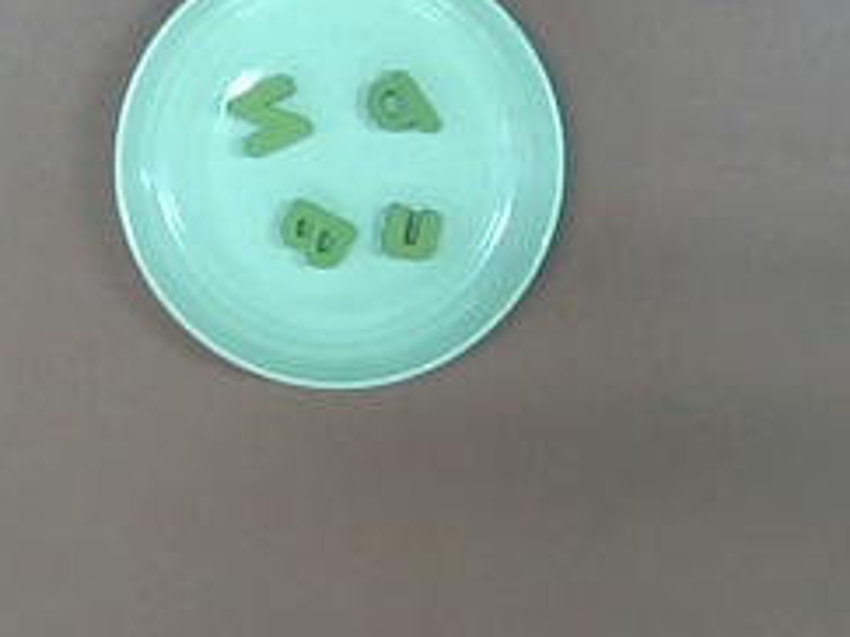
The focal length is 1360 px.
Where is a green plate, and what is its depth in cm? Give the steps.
Location: (341, 127)
Opposite edges: (117, 162), (561, 162)
Apparent size = 561 - 117 = 444 px
Real size ~ 19.8 cm
Distance = focal length * real size / apparent size = 1360 * 19.8 / 444 = 60.6 cm
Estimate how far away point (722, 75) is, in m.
0.632
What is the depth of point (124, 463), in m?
0.640
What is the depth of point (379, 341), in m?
0.625
